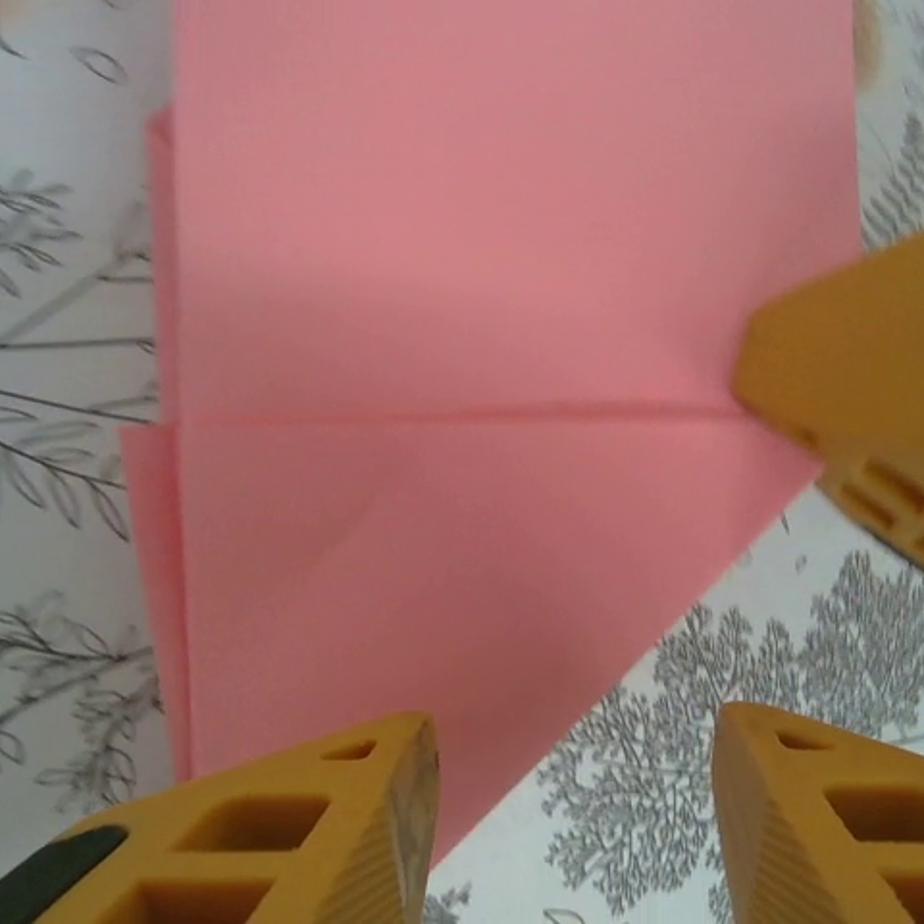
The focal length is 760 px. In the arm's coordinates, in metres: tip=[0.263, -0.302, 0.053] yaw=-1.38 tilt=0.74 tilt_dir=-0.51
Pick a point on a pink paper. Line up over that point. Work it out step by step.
Pink paper: at (484, 203)
Where the gripper would land: (517, 718)
Offset right in the picture: about -0.006 m
Offset up in the picture: about 0.073 m
Picture right, in the arm's axes = (cos(yaw), sin(yaw)) = (cos(-1.38), sin(-1.38)) = (0.190, -0.982)
Picture up, in the arm's axes = (-sin(yaw), cos(yaw)) = (0.982, 0.190)
Move = offset right * picture right + offset up * picture up = -0.006 * (0.190, -0.982) + 0.073 * (0.982, 0.190) = (0.071, 0.020) m
Target = tip + move = (0.263, -0.302) + (0.071, 0.020) = (0.334, -0.282) m
Length of the move = sqrt(0.071^2 + 0.020^2) = 0.074 m
Lined up before moving (within 0.02 m)? 0.074 >= 0.02, so no
